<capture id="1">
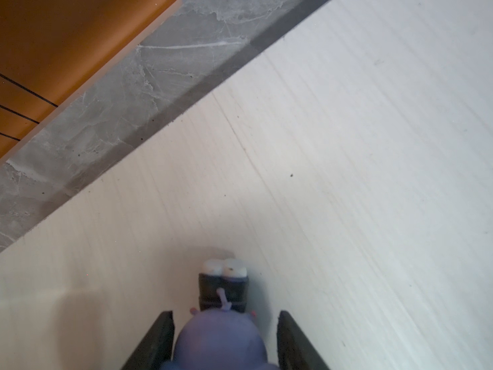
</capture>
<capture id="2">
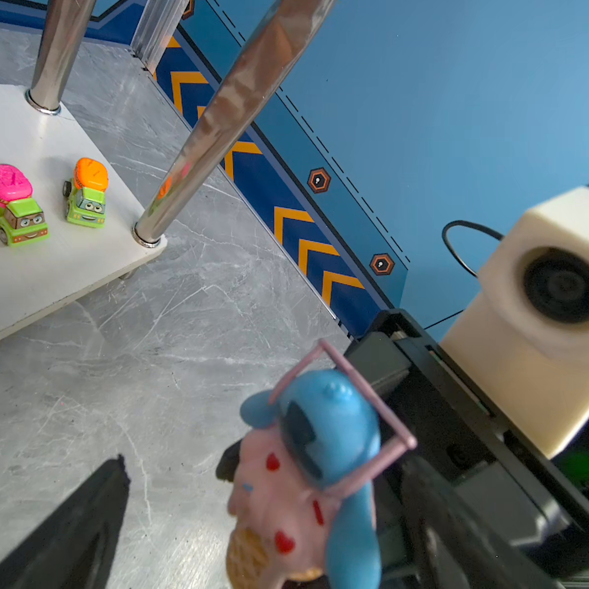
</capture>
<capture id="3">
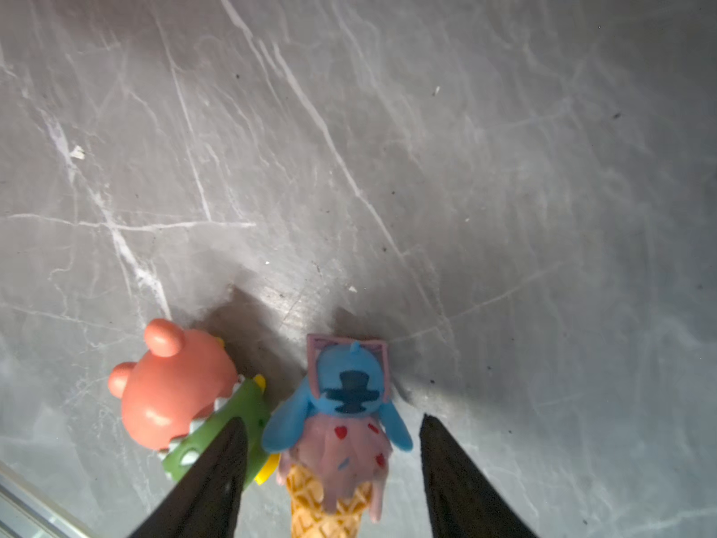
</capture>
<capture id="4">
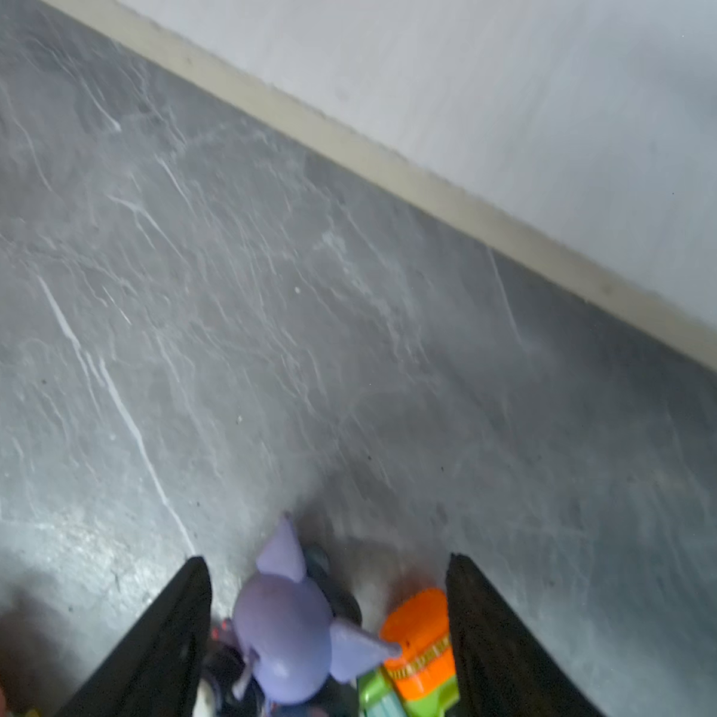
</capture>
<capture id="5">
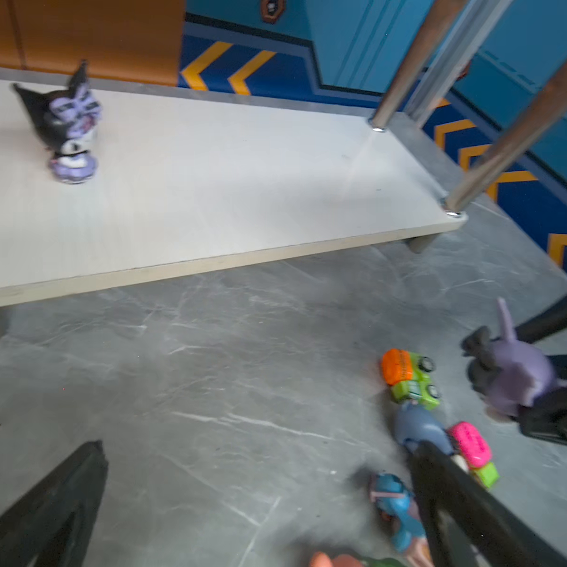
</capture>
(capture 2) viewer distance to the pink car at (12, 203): 23 centimetres.
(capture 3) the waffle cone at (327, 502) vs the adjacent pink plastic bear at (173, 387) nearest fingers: The waffle cone.
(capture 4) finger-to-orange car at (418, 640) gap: 6 centimetres.
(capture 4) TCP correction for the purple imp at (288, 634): Left: 1 centimetre and down: 4 centimetres.
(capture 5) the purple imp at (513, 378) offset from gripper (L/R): Right: 12 centimetres.
